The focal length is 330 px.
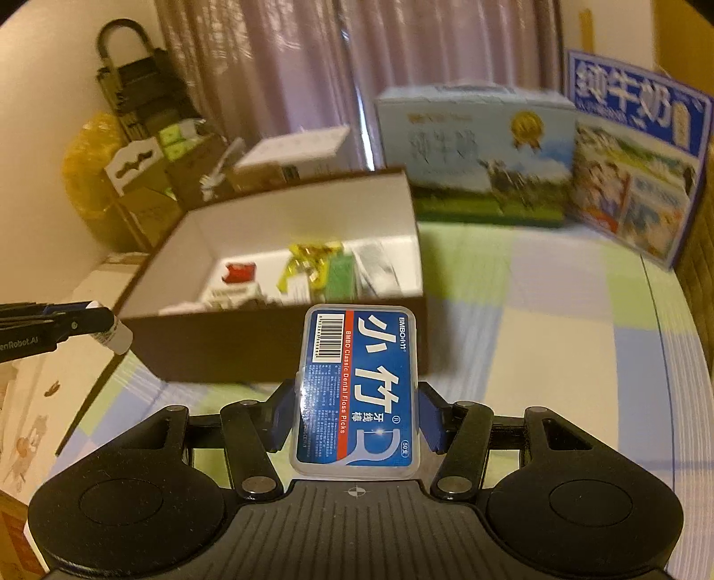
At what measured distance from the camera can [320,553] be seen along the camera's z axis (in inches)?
1.60

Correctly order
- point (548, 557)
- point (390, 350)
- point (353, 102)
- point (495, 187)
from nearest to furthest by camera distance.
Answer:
point (548, 557), point (390, 350), point (495, 187), point (353, 102)

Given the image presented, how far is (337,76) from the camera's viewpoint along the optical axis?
1.132 m

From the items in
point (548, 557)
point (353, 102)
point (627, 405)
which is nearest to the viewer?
point (548, 557)

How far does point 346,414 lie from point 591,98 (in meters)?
0.490

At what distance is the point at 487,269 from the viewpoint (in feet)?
1.328

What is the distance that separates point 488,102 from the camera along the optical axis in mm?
330

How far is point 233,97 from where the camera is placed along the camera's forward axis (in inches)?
52.23

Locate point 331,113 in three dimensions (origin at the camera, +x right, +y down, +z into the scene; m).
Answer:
(-0.108, -0.843, 1.268)

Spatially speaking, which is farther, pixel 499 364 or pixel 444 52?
pixel 444 52

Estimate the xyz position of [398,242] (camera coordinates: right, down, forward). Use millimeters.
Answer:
(60, -96, 475)

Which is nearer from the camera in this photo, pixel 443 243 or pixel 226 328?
pixel 226 328

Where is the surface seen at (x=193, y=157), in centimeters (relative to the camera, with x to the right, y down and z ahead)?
(-58.9, -54.3, 101.1)

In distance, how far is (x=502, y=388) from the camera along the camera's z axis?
291 millimetres

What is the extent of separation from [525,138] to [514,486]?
431 millimetres

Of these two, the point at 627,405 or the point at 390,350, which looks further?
the point at 627,405

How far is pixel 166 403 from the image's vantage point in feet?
1.139

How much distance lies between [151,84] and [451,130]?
172.1 cm

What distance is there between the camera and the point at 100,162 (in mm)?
978

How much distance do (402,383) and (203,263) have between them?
45.8cm

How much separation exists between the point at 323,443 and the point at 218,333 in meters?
0.206

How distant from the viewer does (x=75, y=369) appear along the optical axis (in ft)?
1.496

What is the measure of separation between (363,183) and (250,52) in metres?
1.312
